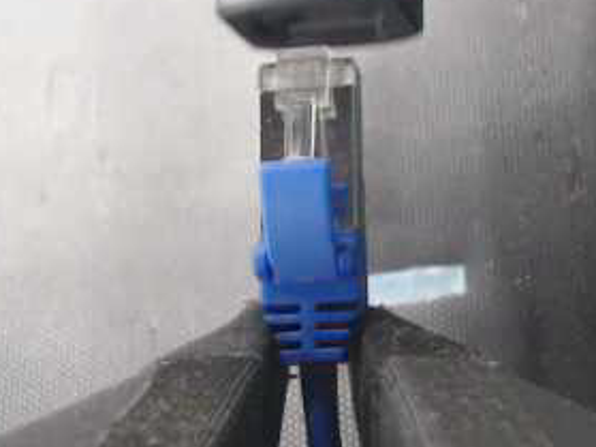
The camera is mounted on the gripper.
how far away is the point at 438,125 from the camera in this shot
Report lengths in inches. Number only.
9.2
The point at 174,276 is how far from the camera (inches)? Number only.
9.2
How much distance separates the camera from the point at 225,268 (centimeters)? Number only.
23.3
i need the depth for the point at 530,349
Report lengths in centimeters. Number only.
21.6
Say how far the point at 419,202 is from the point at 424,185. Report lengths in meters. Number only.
0.003
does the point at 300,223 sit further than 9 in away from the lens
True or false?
false
